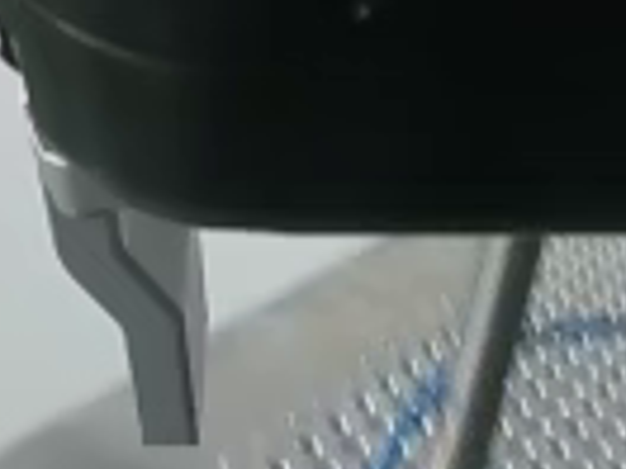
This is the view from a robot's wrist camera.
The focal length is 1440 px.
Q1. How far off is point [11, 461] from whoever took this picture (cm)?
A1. ~37.5 centimeters

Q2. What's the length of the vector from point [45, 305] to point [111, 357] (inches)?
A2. ~3.5 inches

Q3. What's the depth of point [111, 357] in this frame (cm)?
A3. ~146.3 centimeters

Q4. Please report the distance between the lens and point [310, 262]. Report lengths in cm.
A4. ~133.9 centimeters

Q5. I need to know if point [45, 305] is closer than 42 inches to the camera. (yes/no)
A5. no

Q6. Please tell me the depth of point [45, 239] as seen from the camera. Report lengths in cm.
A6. ~146.3 centimeters

